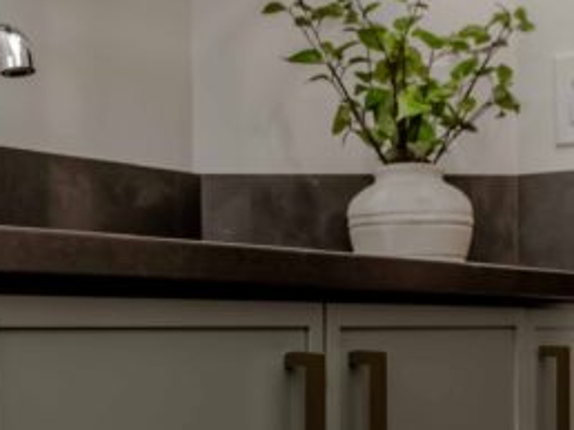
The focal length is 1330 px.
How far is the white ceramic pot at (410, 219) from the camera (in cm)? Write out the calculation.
Edge pixels: (346, 212), (473, 212)
True span ≈ 16.1 cm
Apparent span = 473 − 346 = 127 px
Depth = focal length × true span ÷ apparent span = 1330 × 16.1 ÷ 127 = 168.6 cm
